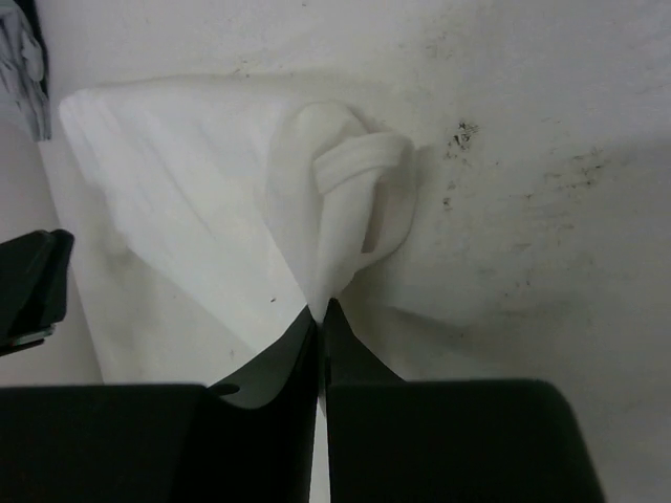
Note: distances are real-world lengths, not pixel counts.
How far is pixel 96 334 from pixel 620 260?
0.698 metres

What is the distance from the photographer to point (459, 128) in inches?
4.30

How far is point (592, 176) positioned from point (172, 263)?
0.256 meters

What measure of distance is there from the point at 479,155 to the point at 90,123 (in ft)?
0.998

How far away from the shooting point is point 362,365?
87mm

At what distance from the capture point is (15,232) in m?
0.666

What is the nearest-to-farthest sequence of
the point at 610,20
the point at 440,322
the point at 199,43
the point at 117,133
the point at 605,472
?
the point at 610,20 → the point at 605,472 → the point at 440,322 → the point at 199,43 → the point at 117,133

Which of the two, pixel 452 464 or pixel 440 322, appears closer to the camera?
pixel 452 464

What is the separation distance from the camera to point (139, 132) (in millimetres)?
254

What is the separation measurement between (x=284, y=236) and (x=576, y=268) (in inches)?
3.97

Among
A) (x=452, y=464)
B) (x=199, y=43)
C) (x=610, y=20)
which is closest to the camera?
(x=452, y=464)

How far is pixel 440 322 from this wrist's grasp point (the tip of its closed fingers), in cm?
4.2

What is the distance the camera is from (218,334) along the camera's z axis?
264 mm

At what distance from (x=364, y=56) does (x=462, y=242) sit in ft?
0.213

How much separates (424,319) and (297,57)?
10.4cm

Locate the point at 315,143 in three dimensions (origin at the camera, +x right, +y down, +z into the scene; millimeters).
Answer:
(-7, -37, 137)

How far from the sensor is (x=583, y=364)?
3.90 inches

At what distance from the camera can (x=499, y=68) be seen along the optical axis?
98 millimetres

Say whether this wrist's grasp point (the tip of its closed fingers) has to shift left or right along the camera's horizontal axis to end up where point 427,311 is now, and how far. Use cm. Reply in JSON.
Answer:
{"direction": "right", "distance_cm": 3.4}

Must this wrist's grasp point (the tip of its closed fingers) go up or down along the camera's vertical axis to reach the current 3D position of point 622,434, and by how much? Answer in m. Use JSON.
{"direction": "down", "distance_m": 0.023}

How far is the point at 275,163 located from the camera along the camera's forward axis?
0.158m

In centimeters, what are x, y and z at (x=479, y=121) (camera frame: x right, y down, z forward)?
(3.6, -3.4, 10.5)

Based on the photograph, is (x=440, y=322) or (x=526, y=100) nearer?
(x=526, y=100)

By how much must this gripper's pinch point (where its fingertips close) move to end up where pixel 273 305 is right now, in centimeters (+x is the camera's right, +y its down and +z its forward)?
(-2.6, 0.5, 5.3)

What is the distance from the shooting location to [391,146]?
0.394 ft

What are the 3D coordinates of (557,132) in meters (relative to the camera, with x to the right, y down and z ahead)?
(0.049, -0.028, 0.092)

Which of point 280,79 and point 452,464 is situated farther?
point 280,79
